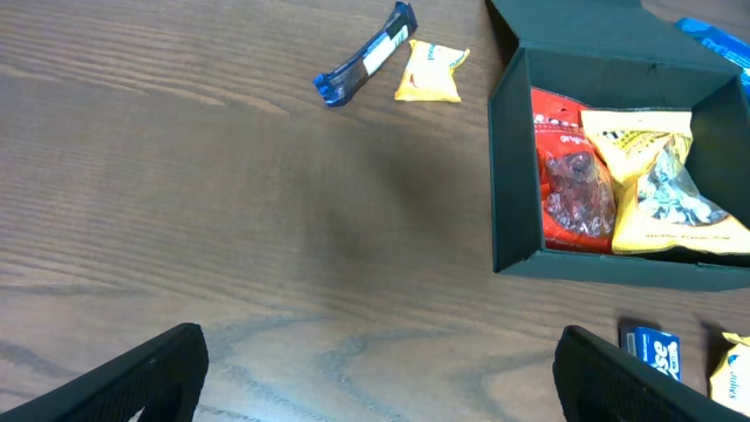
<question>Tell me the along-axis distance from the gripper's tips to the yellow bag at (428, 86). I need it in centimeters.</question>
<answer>31 centimeters</answer>
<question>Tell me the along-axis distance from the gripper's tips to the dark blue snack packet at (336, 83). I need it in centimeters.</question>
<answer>30 centimeters</answer>
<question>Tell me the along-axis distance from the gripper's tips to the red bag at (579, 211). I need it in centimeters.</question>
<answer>21 centimeters</answer>
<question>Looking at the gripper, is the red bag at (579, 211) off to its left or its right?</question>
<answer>Right</answer>
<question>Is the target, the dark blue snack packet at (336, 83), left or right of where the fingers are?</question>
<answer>Left</answer>
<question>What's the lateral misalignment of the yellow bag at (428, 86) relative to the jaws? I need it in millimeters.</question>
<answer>Right 48 millimeters</answer>
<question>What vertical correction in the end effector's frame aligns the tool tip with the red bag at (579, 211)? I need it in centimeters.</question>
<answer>Down 7 centimeters</answer>
